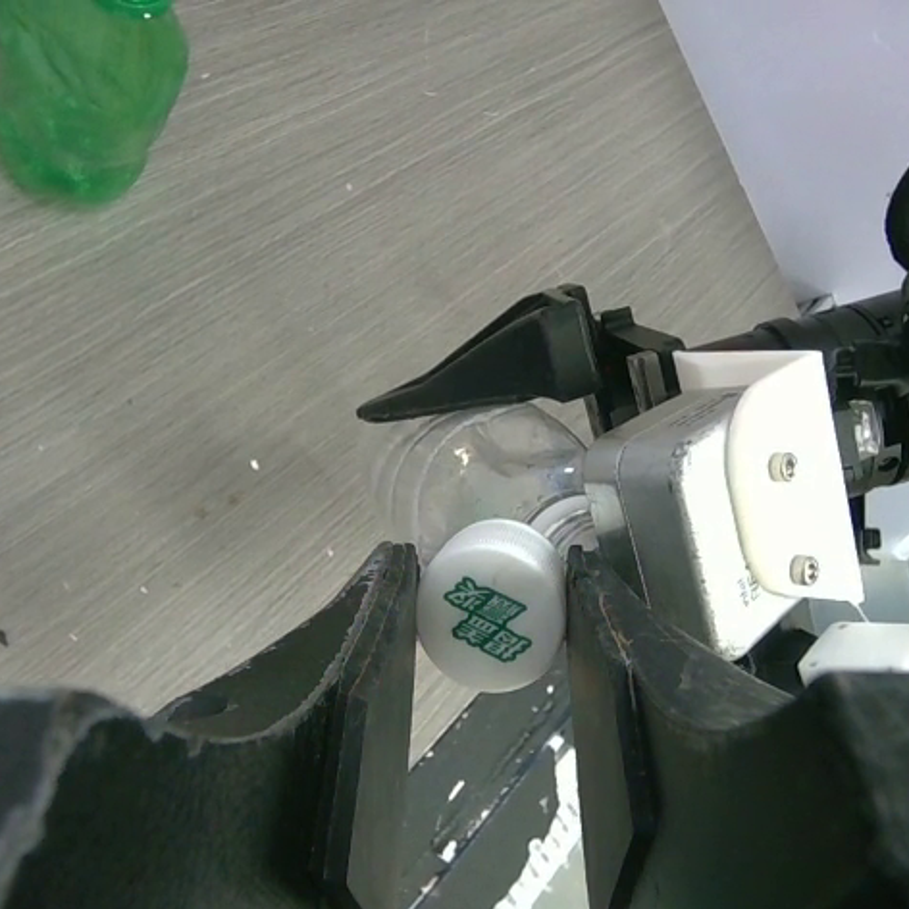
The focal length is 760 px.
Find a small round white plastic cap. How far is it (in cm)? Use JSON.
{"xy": [492, 601], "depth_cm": 12.8}
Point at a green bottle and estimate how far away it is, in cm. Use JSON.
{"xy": [89, 72], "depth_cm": 25.6}
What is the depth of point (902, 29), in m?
0.569
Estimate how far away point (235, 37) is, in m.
0.406
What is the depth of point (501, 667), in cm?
13.2
